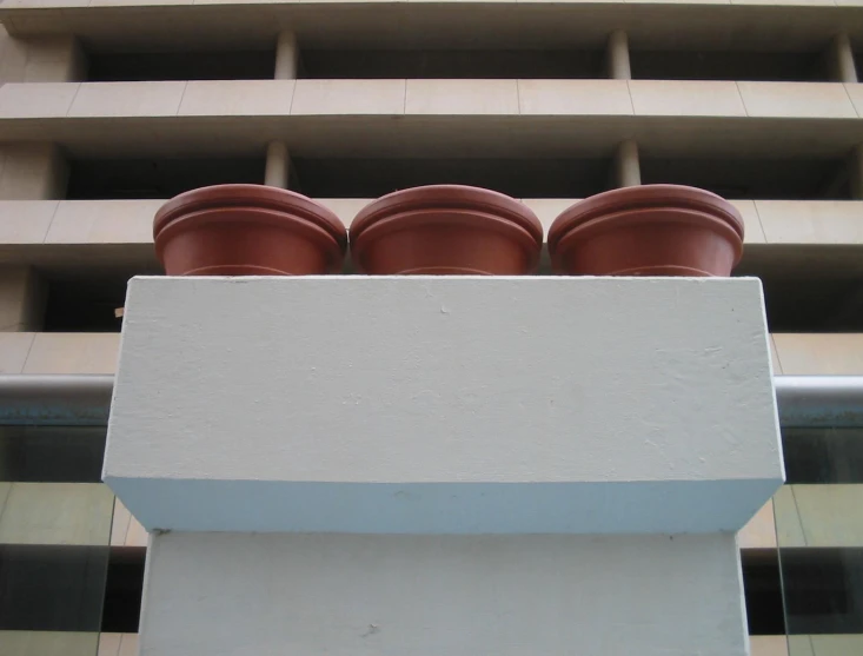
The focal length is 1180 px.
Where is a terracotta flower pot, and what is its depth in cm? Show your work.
Pixel: (648, 234)
Edge pixels: (549, 237), (742, 230)
Size in pixels = √((742 − 549)² + (237 − 230)²) = 193 px
Real size ≈ 40.0 cm
Depth = focal length × real size / size in pixels = 1180 × 40.0 / 193 = 244.6 cm
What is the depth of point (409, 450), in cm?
216.5
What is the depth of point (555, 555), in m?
2.25
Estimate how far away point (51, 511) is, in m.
2.72
